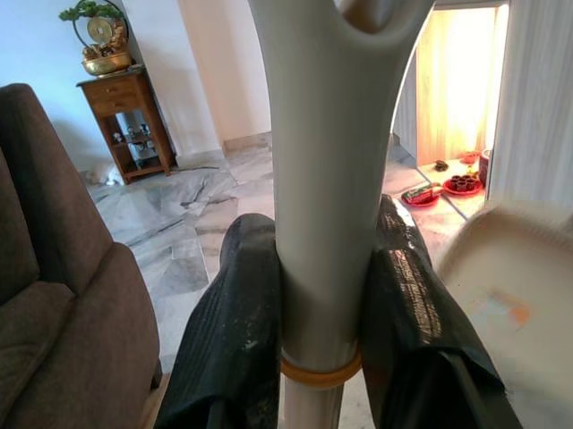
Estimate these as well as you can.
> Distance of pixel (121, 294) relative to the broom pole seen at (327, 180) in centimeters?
88.3 cm
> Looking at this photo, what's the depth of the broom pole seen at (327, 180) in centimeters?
6.3 cm
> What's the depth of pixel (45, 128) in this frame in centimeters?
81.8 cm
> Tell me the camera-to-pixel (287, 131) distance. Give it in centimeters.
6.3 cm
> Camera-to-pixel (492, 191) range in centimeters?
120.5 cm
